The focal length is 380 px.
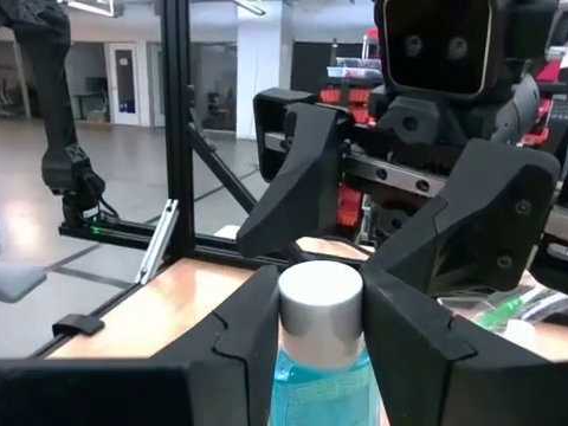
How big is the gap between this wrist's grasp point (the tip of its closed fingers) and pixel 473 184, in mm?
66

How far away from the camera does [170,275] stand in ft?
2.048

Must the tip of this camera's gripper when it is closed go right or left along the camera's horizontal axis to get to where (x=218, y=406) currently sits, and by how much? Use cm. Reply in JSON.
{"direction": "left", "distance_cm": 1.7}

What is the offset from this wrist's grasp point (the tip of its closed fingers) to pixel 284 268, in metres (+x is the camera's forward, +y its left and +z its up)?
(0.524, 0.009, -0.072)

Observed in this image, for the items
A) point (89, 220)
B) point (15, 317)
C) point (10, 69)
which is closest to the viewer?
point (89, 220)

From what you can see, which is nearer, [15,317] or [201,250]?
[201,250]

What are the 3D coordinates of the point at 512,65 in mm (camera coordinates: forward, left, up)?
(156, -94, 60)

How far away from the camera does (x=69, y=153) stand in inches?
26.30

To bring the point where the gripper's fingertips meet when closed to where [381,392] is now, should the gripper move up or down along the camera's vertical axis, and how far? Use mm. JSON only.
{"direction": "down", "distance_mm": 22}

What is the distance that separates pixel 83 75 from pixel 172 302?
5586 millimetres

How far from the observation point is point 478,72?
155mm

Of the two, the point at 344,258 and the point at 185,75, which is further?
the point at 344,258

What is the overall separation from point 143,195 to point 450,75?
381.6 centimetres

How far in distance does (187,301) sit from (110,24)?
558.9 centimetres

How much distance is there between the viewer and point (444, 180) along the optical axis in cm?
16.3

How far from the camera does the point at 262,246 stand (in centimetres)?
14.9

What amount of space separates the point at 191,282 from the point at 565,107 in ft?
13.414

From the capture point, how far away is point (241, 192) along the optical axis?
62.5 centimetres

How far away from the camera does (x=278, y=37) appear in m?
5.265

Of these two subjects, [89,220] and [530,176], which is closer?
[530,176]

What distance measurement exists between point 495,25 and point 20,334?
2.207m

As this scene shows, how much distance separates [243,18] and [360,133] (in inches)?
227.25

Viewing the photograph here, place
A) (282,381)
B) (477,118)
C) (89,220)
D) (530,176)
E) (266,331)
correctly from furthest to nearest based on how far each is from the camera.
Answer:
1. (89,220)
2. (477,118)
3. (530,176)
4. (282,381)
5. (266,331)

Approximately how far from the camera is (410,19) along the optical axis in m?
0.157

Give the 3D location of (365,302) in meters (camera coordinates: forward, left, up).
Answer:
(0.096, -0.020, -0.022)

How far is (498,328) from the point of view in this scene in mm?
391

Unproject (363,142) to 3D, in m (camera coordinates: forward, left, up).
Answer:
(0.185, -0.039, 0.034)
